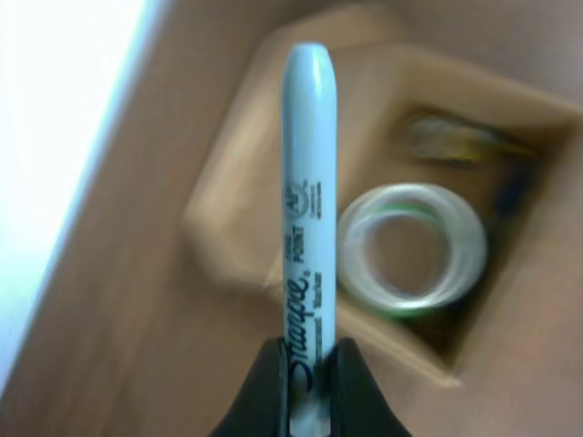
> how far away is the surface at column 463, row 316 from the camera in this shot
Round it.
13 in.
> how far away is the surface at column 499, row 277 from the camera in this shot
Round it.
13 in.
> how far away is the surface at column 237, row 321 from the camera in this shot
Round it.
16 in.
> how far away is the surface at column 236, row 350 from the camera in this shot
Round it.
16 in.
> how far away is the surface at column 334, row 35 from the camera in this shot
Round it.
15 in.
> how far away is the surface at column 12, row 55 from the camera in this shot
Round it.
14 in.
